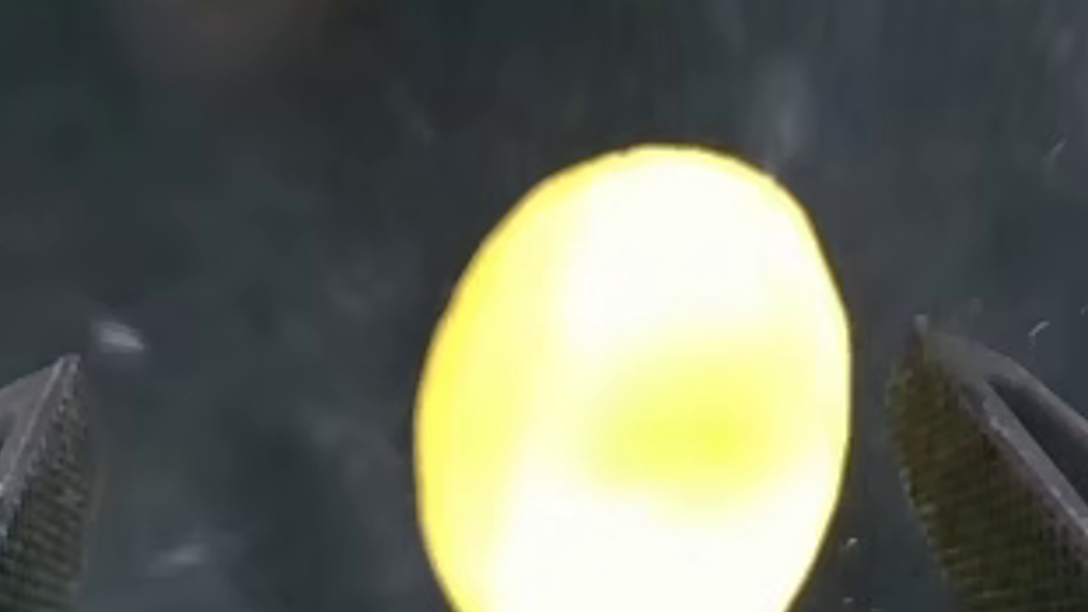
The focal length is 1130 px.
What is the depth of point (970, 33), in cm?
22.5
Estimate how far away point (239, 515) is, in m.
0.188
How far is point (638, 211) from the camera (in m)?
0.157
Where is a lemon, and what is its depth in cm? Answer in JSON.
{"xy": [638, 365], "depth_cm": 15.6}
